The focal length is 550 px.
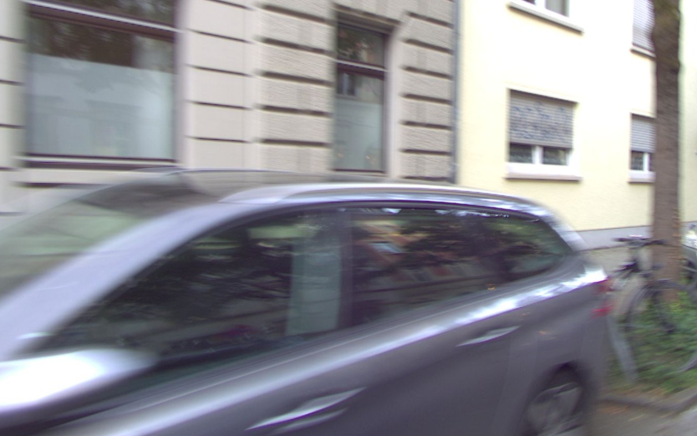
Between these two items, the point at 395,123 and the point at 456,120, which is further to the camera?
the point at 456,120

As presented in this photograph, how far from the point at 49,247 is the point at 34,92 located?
15.1ft

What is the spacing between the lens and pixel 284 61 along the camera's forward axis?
6.49m

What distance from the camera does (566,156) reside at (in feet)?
34.9

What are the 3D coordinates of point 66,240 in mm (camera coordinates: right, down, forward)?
(-920, 69, 1929)

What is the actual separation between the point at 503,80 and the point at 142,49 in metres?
5.53

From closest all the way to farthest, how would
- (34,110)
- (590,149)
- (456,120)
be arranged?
(34,110) → (456,120) → (590,149)

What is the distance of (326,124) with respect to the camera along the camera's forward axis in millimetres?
6838

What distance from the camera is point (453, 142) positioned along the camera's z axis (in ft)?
27.0

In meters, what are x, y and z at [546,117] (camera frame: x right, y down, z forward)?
(3.69, -1.79, 9.87)

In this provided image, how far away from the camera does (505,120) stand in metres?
9.05

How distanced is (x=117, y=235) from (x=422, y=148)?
6.48 m

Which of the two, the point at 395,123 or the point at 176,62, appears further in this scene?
the point at 395,123

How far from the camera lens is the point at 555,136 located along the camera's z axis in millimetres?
10068

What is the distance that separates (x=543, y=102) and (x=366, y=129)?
13.4 feet

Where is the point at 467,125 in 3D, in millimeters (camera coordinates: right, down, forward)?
(1893, -1406, 8542)

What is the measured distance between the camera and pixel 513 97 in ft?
30.6

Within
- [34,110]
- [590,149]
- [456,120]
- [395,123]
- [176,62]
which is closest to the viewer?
[34,110]

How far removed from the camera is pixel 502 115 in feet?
29.6

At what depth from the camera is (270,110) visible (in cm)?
645

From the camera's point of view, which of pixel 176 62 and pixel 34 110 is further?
pixel 176 62

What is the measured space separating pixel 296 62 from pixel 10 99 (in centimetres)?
285

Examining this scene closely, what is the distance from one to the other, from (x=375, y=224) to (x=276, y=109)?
179 inches
